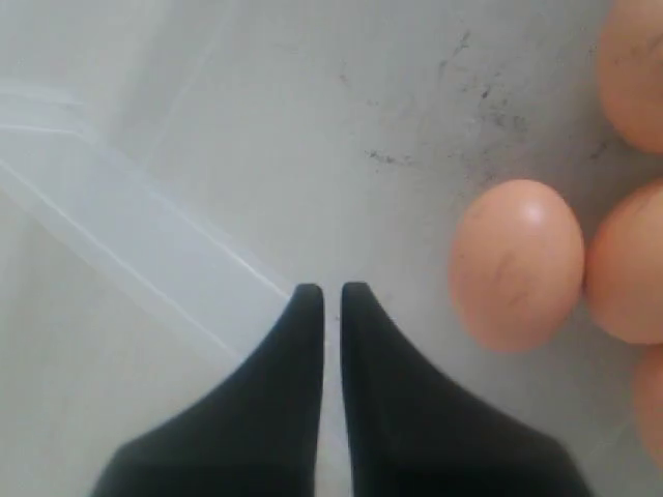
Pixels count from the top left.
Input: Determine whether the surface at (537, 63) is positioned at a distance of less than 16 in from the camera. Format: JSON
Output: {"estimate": true}
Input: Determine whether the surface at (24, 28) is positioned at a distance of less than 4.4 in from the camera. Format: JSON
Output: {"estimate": false}
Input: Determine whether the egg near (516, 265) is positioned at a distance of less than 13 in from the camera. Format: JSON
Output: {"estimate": true}
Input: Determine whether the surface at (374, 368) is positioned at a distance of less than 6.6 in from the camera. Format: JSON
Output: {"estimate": true}
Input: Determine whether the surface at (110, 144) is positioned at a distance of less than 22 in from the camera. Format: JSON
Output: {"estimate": true}
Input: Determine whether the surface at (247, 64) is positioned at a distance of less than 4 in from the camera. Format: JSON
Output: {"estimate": false}
